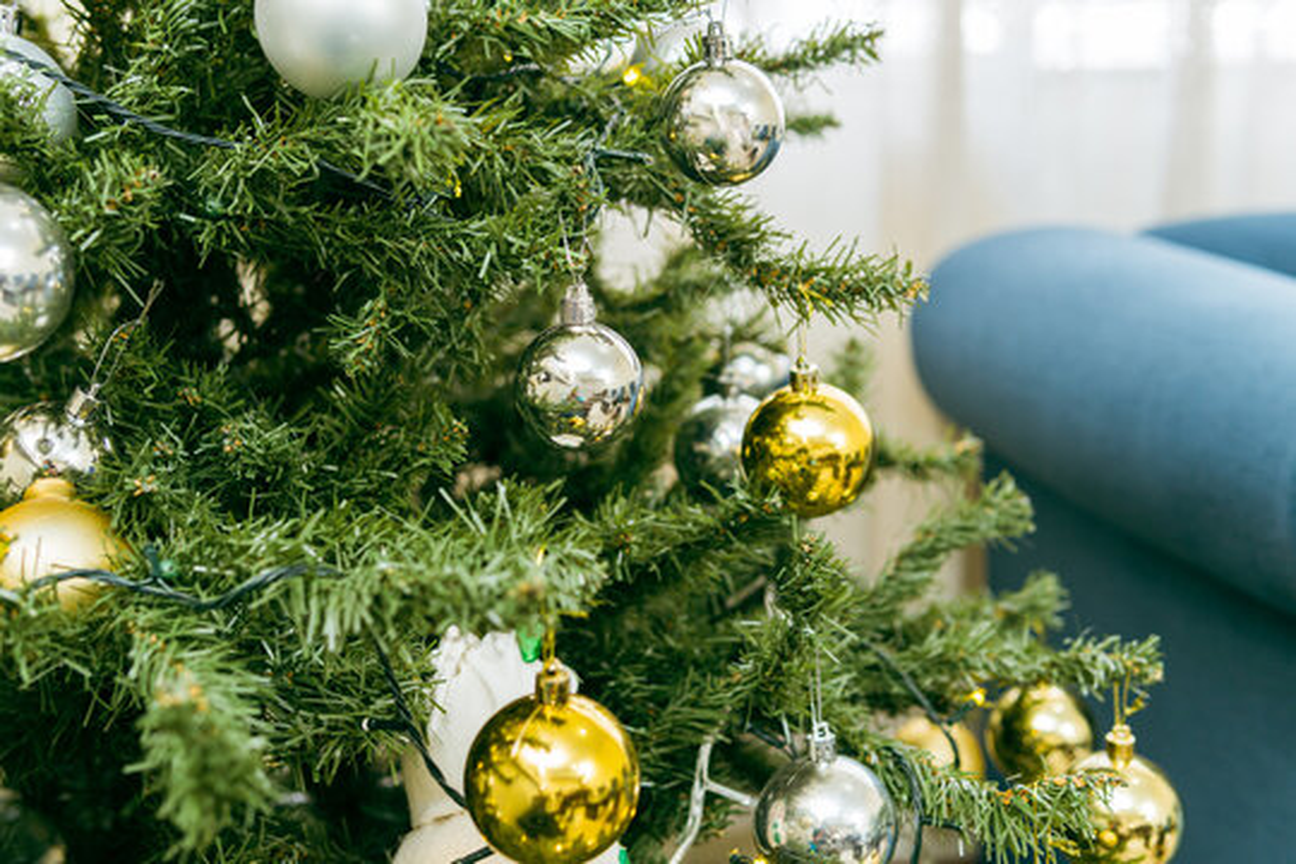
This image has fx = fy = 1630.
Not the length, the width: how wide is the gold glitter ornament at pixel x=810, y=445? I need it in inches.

Approx. 2.6 inches.

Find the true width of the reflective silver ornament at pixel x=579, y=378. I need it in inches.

Approx. 2.2 inches.

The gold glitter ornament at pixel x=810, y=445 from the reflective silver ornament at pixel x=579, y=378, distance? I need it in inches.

Approx. 5.0 inches.

